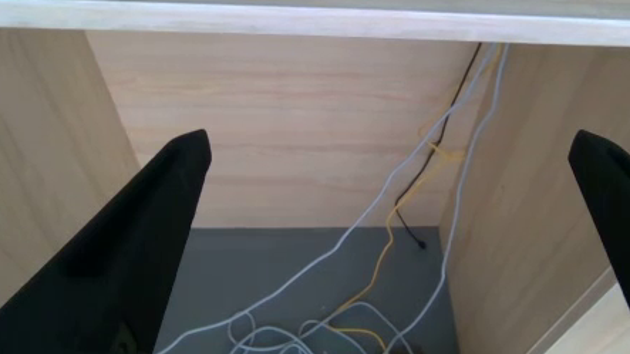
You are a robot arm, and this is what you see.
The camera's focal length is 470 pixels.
depth of the point at <188, 347> = 1116 millimeters
d(the point at <371, 341>, the point at <470, 273>) = 283 millimeters
distance to the point at <204, 277> minus distance to the point at <470, 273> = 194 millimeters
the point at <435, 302> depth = 1161 millimeters
farthest of the point at <371, 341> and the point at <474, 94> = the point at <371, 341>
